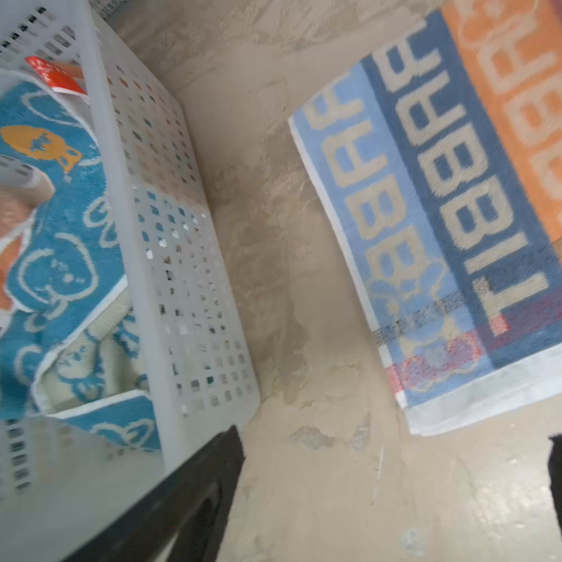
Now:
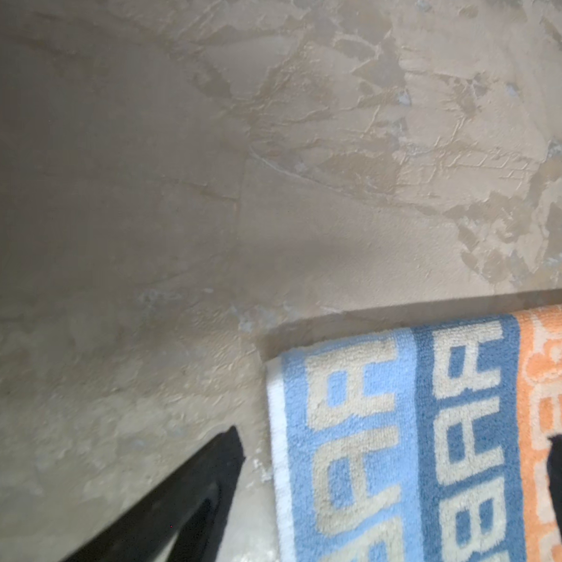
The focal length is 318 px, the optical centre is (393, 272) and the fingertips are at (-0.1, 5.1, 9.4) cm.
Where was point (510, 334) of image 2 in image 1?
[432, 18]
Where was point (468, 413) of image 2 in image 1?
[422, 93]
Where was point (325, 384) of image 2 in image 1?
[313, 105]
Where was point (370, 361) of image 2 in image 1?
[333, 82]
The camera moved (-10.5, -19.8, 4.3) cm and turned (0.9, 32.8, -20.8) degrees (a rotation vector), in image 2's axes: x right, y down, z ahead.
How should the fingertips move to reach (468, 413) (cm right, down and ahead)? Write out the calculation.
Same point in image 1: (422, 93)
Lens distortion: small
Corrected for the turn = (422, 93) rotated by (-0.9, -32.8, 20.8) degrees = (302, 78)
Parallax in y = 78 - 413 = -335 px
Pixels from centre = 78 - 272 = -194 px
Depth = (focal length * move down - pixels from centre * move ahead) / parallax = (318 * (-19.8) - (-194) * 4.3) / (-335) = (-6296.4 - (-834.2)) / (-335) = -5462.2 / (-335) = 16.3 cm
Right of the camera: about 3.9 cm
Down from the camera: about 6.8 cm
Offset = (right, down, depth) - fingertips = (3.9, 6.8, 16.3) - (-0.1, 5.1, 9.4) = (4.0, 1.7, 6.9) cm
Between the fingers? no
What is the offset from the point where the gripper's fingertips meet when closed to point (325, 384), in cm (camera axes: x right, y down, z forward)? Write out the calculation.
Same point in image 1: (313, 105)
Lens distortion: small
Corrected for the turn = (313, 105) rotated by (-0.9, -32.8, 20.8) degrees = (164, -2)
Parallax in y = -2 - 384 = -386 px
Pixels from centre = -2 - 272 = -274 px
Depth = (focal length * move down - pixels from centre * move ahead) / parallax = (318 * (-19.8) - (-274) * 4.3) / (-386) = (-6296.4 - (-1178.2)) / (-386) = -5118.2 / (-386) = 13.3 cm
Right of the camera: about -2.8 cm
Down from the camera: about 4.4 cm
Offset = (right, down, depth) - fingertips = (-2.8, 4.4, 13.3) - (-0.1, 5.1, 9.4) = (-2.7, -0.7, 3.9) cm
Between the fingers? no
